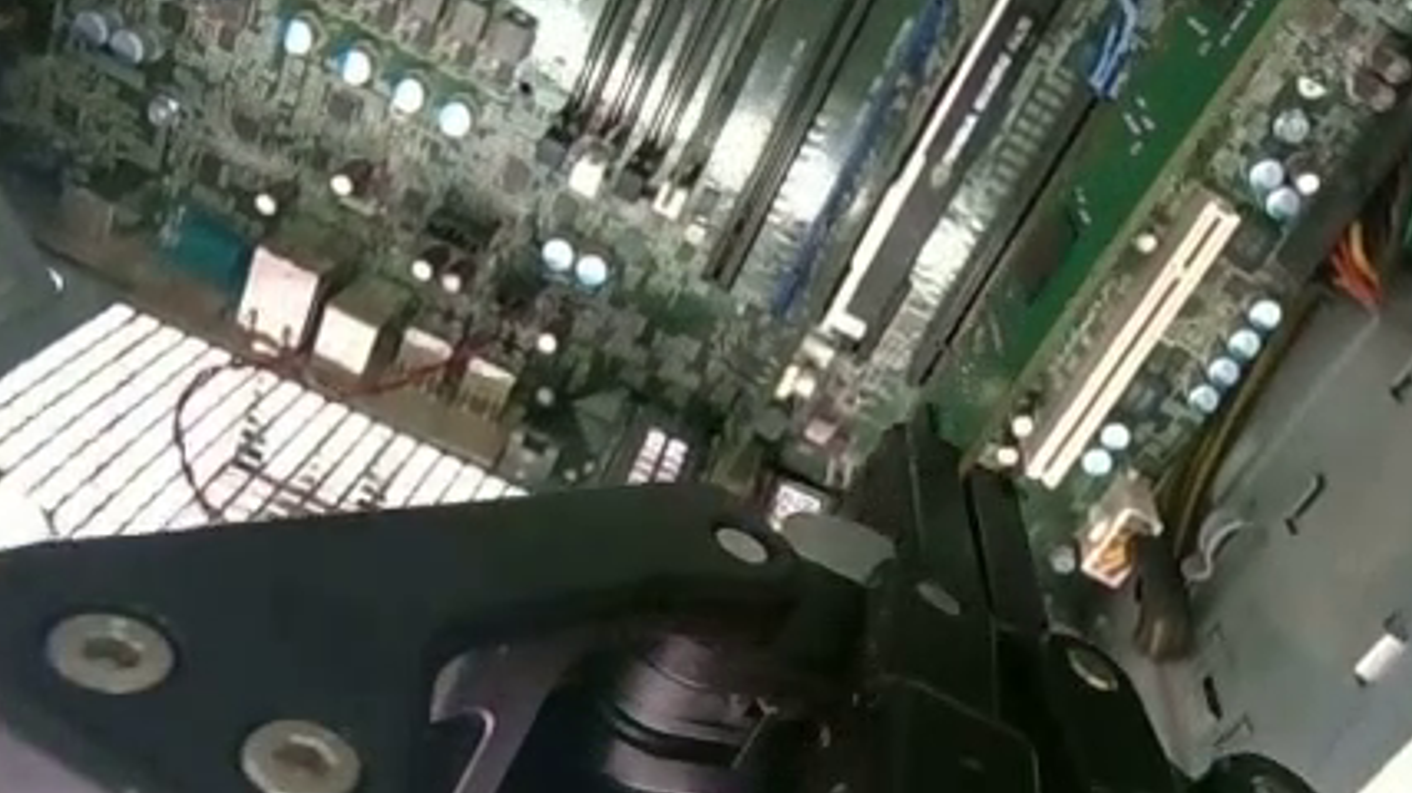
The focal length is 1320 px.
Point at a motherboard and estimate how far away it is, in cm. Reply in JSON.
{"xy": [643, 140], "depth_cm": 32.7}
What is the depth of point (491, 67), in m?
0.324
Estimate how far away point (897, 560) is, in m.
0.134
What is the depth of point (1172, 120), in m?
0.318
